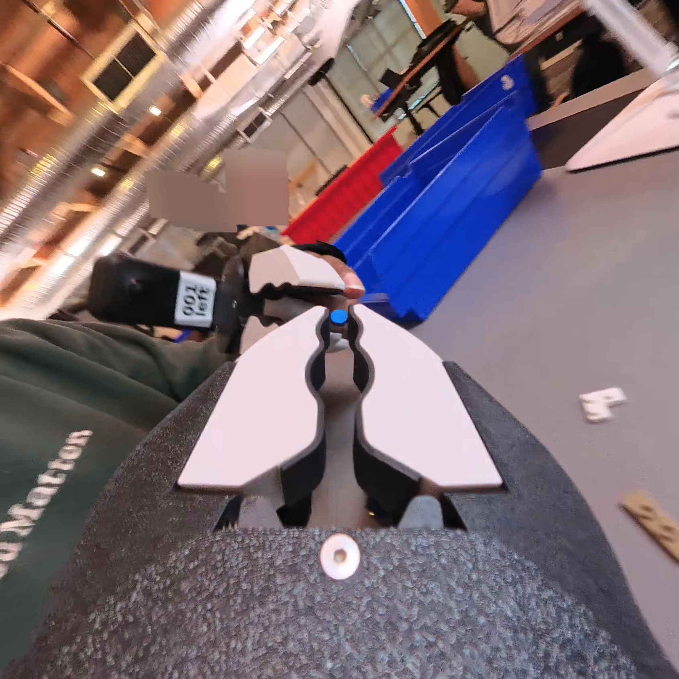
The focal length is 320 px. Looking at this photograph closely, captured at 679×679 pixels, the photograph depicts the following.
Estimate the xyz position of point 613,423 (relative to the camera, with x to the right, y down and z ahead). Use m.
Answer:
(0.134, 0.040, 0.157)

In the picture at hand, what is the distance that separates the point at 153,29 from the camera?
9.137 ft

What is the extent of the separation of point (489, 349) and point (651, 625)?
168mm

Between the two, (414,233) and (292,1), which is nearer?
(414,233)

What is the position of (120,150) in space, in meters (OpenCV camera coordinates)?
(-3.057, -2.664, 4.473)

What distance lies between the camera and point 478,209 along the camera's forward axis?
0.361 metres

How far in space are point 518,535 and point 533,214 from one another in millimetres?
386

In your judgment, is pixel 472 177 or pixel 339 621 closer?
pixel 339 621

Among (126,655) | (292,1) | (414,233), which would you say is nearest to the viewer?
(126,655)

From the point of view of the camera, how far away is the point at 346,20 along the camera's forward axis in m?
4.453

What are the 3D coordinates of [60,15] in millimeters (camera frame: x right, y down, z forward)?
(-2386, -2778, 2696)

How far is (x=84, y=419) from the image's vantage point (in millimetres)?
295

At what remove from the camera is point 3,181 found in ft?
11.616

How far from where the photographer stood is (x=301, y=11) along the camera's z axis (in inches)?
168.22

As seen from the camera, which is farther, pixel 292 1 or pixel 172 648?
pixel 292 1

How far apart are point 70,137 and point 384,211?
382.8 cm

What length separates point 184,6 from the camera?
9.033ft

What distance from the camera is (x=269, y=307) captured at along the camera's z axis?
0.761 feet

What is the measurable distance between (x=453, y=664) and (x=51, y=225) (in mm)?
5293

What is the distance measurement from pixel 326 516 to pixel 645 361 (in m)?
0.224

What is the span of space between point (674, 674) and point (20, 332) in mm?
466

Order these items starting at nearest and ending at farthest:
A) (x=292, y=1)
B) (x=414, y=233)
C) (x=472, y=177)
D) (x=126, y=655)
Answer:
(x=126, y=655) < (x=414, y=233) < (x=472, y=177) < (x=292, y=1)

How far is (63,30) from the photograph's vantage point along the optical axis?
2750mm
